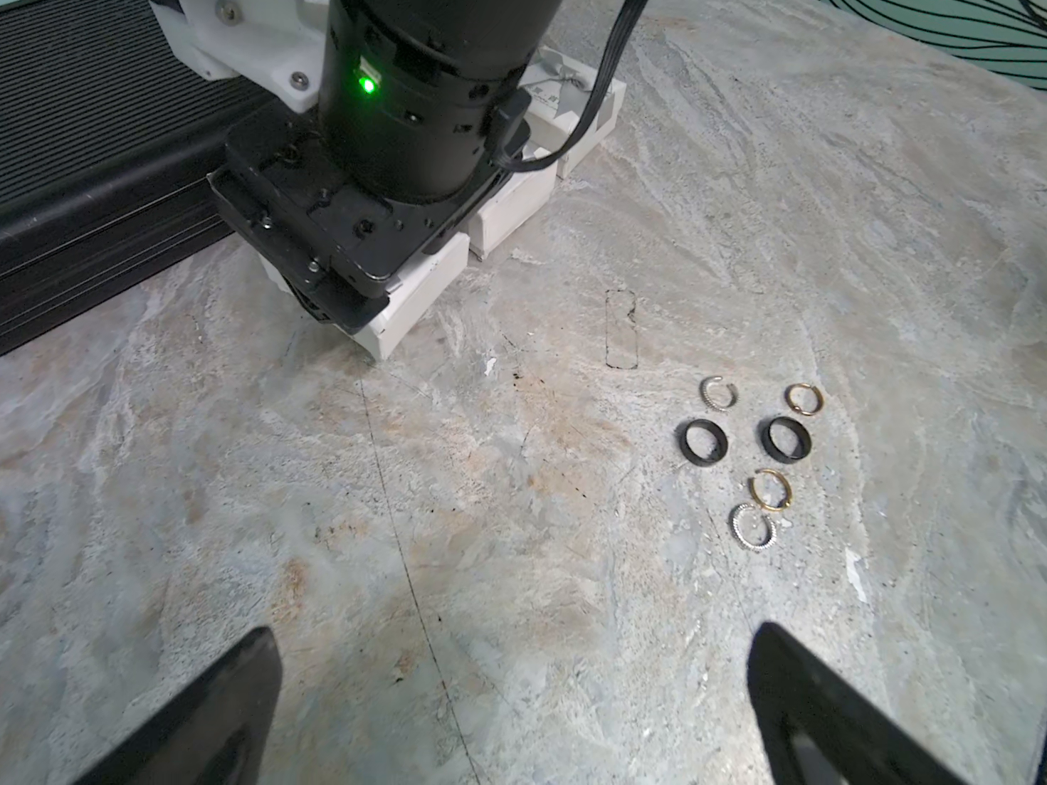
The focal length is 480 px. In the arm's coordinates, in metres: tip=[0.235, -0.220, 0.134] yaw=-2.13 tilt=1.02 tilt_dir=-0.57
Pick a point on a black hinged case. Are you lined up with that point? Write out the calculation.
Black hinged case: pixel (23, 154)
Going straight down, the gripper lands at: (509, 659)
Gap right in the image ≈ -0.259 m
Gap up in the image ≈ 0.218 m
Image right, in the arm's axes = (cos(yaw), sin(yaw)) = (cos(-2.13), sin(-2.13)) = (-0.531, -0.848)
Image up, in the arm's axes = (-sin(yaw), cos(yaw)) = (0.848, -0.531)
Move = gap right · image right + gap up · image up = -0.259 · (-0.531, -0.848) + 0.218 · (0.848, -0.531) = (0.322, 0.104) m
Goal = tip + move = (0.235, -0.220) + (0.322, 0.104) = (0.557, -0.116) m
Distance to move = √(0.322² + 0.104²) = 0.338 m
Lined up (within 0.02 m)? 0.338 ≥ 0.02, so no
